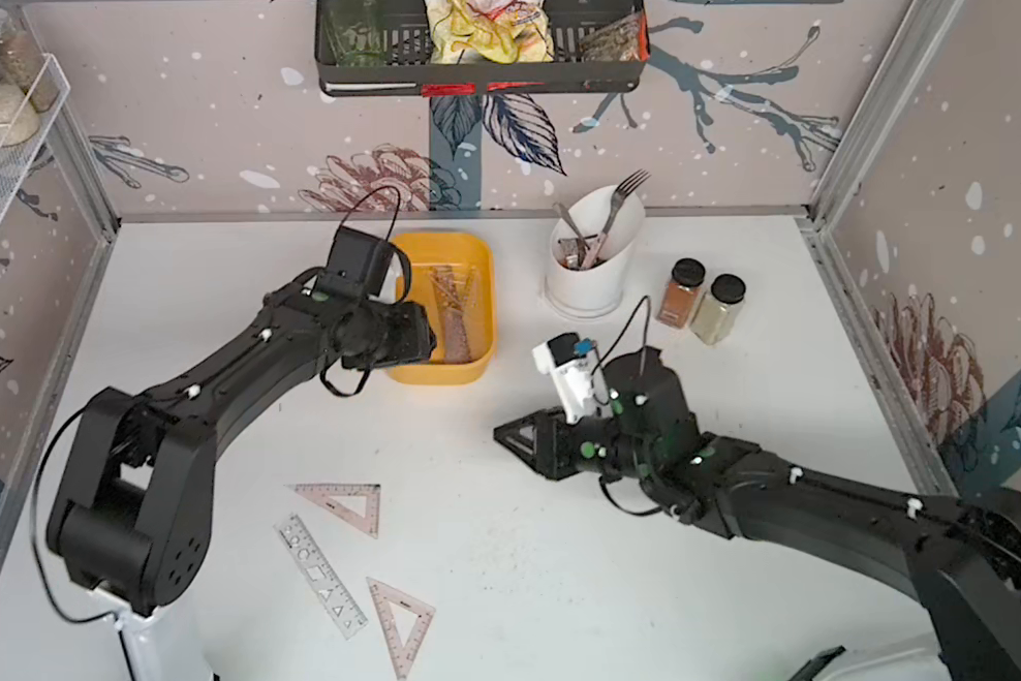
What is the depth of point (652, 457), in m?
0.679
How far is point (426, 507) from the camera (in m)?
0.912
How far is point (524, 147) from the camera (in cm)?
120.2
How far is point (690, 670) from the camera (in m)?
0.800
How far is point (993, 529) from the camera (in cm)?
48.8
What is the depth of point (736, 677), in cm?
79.6
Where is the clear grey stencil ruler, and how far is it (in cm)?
(455, 604), 84.6 cm
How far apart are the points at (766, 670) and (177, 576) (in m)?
0.637
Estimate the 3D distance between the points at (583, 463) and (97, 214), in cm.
89.3
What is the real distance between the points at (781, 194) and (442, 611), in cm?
87.1
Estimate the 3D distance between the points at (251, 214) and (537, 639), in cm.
79.5
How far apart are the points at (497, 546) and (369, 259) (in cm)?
38.7
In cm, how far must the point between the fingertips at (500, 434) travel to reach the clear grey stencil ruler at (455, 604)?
19.7
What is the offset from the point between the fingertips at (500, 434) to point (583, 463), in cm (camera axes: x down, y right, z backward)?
1.0, 7.4, 9.3
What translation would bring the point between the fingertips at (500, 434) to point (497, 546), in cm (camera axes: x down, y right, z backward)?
13.9, 0.0, -3.3
